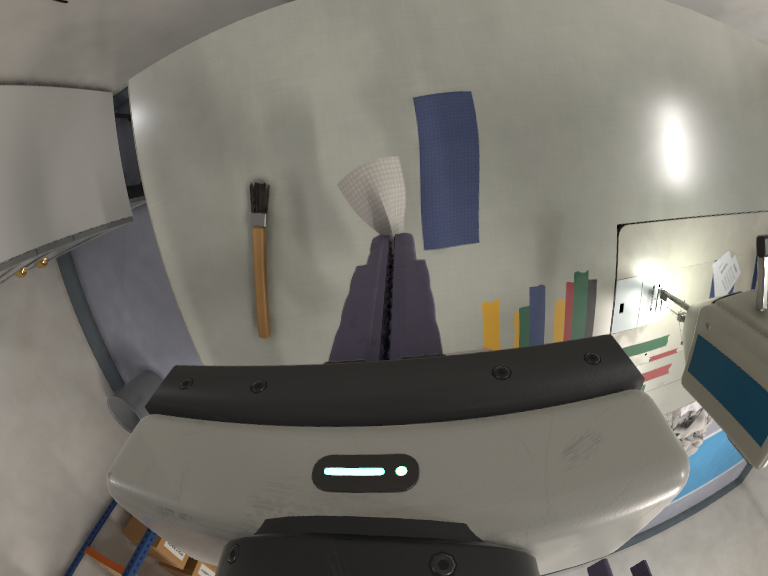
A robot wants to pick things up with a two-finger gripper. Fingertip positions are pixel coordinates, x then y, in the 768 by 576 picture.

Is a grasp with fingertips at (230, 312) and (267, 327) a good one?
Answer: No

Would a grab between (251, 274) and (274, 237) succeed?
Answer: No

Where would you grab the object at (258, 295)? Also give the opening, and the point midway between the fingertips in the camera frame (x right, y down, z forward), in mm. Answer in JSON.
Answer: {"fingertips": [[246, 263], [278, 265]], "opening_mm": 34, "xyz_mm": [-114, -22, 296]}

